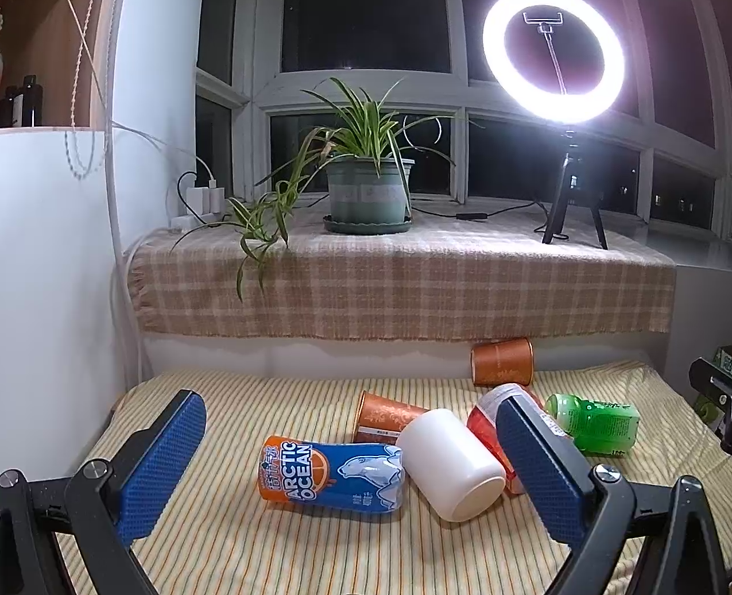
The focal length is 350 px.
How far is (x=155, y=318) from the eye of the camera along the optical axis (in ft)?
1.572

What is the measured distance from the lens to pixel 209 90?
728 millimetres

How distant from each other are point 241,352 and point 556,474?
495mm

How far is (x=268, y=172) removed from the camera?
1132 mm

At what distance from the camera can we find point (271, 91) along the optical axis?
1.007 meters

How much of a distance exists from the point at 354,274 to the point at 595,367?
42.8 cm

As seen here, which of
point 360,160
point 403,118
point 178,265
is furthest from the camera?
point 403,118

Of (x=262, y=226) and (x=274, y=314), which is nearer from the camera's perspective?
(x=262, y=226)

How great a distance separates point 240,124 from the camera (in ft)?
3.330

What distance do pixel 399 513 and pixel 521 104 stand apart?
0.605m

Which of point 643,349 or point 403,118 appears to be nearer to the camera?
point 643,349

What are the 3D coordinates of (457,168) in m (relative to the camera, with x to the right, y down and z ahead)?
(0.314, -0.436, 1.124)

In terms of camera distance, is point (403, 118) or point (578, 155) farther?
point (403, 118)

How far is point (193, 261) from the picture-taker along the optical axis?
0.452m

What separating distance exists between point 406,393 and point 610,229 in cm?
124.3

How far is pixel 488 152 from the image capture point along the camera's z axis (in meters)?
1.116

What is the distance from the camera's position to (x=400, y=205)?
0.552 m

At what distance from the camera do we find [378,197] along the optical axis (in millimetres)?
524

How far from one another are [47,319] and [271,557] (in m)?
0.371

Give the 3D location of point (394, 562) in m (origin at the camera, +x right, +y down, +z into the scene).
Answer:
(0.027, 0.220, 0.234)

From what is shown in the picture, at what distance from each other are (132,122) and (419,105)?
891 mm

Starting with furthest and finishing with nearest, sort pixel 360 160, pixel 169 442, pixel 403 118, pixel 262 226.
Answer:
pixel 403 118, pixel 360 160, pixel 262 226, pixel 169 442

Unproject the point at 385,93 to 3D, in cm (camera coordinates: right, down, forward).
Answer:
(7.1, -66.7, 102.3)
